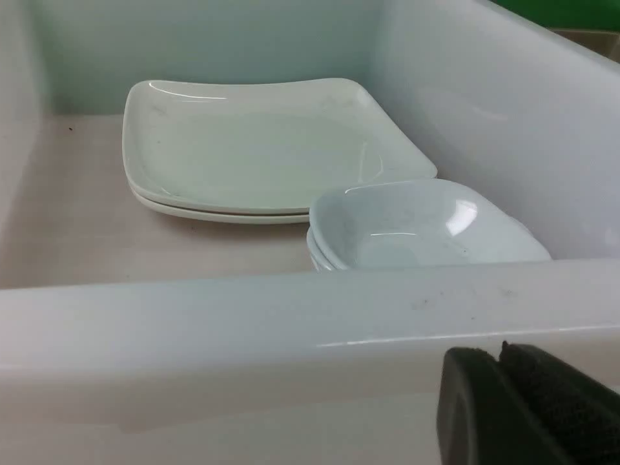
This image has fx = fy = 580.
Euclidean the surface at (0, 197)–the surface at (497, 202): 346 mm.
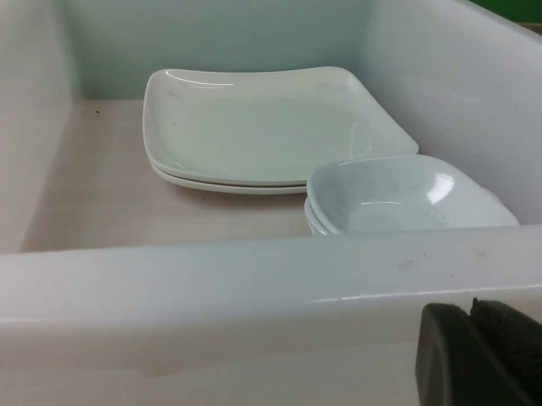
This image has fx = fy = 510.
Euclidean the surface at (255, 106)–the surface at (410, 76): 158 mm.
